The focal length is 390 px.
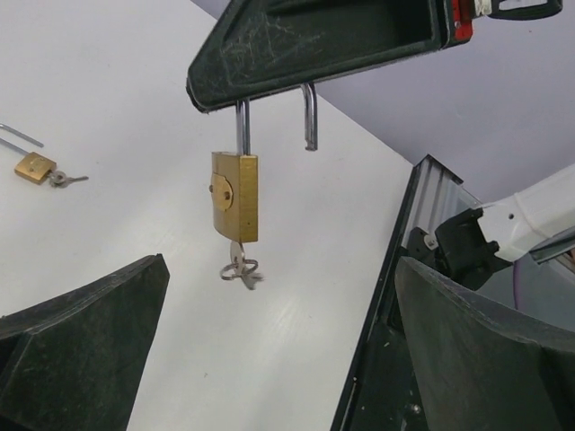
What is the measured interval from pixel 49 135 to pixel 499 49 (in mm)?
652

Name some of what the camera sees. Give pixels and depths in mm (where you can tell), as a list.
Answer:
- small brass padlock [236,197]: 138 mm
- spare padlock [33,165]: 406 mm
- key [239,266]

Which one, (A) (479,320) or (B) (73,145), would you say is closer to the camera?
(A) (479,320)

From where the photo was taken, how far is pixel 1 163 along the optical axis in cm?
40.2

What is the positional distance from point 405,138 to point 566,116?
266 millimetres

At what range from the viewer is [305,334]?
1.496ft

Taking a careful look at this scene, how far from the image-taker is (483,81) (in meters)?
0.649

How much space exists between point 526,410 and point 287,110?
63.5 centimetres

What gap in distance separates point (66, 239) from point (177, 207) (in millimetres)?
122

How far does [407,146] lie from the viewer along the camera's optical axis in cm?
78.0

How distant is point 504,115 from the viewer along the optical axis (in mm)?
671

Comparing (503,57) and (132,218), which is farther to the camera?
(503,57)

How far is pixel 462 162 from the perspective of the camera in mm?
756

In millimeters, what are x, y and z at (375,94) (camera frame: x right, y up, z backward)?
(166, 229, -736)

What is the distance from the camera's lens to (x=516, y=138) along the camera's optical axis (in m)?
0.689

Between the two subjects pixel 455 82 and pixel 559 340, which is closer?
pixel 559 340

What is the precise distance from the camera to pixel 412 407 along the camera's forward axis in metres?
0.466

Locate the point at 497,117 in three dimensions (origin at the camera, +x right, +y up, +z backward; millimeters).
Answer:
(370, 173, -677)
